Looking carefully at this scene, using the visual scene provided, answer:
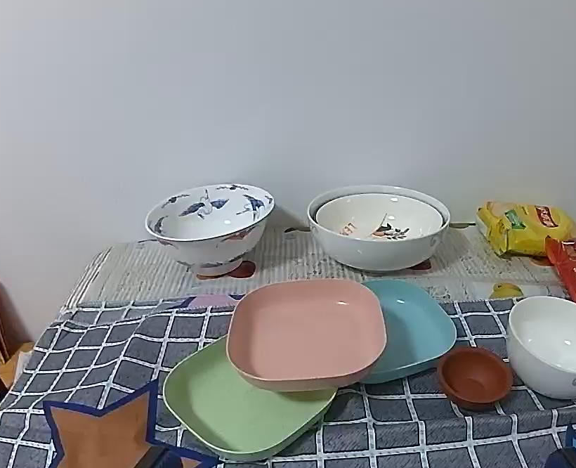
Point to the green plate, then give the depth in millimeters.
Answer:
(238, 412), 367 millimeters

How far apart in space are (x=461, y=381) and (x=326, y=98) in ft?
1.476

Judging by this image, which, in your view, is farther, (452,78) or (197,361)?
(452,78)

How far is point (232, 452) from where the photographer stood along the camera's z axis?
29.9 cm

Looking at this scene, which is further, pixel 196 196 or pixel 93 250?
pixel 93 250

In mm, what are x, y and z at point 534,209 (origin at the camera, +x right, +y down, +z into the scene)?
(390, -56, 618)

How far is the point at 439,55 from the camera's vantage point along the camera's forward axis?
1.965 feet

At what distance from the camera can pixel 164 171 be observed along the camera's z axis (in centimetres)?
67.7

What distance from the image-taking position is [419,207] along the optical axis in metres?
0.635

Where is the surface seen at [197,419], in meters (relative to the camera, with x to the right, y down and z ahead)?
(-0.087, 0.163, 0.362)

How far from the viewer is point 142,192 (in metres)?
0.690

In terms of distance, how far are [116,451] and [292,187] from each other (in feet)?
1.556

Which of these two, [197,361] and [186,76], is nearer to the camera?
[197,361]

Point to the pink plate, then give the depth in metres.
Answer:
[306, 331], 0.419 metres

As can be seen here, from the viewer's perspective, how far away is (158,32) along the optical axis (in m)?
0.589

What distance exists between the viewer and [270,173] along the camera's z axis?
2.235 feet

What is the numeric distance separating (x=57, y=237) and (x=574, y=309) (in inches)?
31.71

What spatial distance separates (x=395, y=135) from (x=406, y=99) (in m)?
0.062

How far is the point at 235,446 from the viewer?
1.087 feet
